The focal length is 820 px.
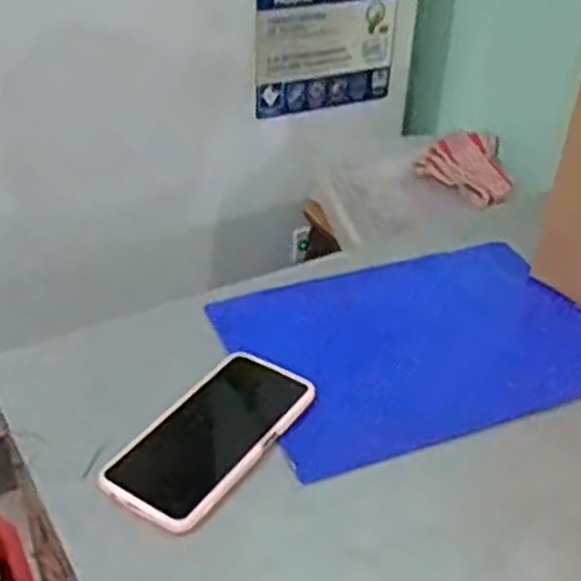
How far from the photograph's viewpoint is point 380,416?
2.099ft

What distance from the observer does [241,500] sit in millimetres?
572

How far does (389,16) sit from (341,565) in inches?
35.94

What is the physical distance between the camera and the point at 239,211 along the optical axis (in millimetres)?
1265

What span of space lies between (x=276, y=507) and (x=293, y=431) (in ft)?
0.229

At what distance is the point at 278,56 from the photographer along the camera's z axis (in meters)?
1.177

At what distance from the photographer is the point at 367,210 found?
1096 millimetres

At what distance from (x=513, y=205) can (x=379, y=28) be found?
13.79 inches

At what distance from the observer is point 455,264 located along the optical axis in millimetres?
792

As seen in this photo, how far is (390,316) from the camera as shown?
2.370 feet

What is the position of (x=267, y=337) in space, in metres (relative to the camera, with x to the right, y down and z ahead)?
(-0.019, 0.041, 0.704)

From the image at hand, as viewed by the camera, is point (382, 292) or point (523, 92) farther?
point (523, 92)

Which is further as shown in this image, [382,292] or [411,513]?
[382,292]

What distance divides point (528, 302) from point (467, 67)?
700mm

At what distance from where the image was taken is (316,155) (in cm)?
127.1

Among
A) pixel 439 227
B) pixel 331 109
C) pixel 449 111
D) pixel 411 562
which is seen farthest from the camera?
pixel 449 111

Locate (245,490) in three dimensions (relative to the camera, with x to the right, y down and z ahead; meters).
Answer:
(-0.032, 0.142, 0.579)

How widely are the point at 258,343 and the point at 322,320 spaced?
0.205 feet

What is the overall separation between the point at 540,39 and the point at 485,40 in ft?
0.284

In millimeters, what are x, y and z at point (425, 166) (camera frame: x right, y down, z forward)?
(194, -177, 1173)

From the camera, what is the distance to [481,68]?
52.56 inches

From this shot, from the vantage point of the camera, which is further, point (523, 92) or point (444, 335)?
point (523, 92)

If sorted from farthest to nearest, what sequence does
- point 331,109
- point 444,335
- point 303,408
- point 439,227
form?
point 331,109
point 439,227
point 444,335
point 303,408
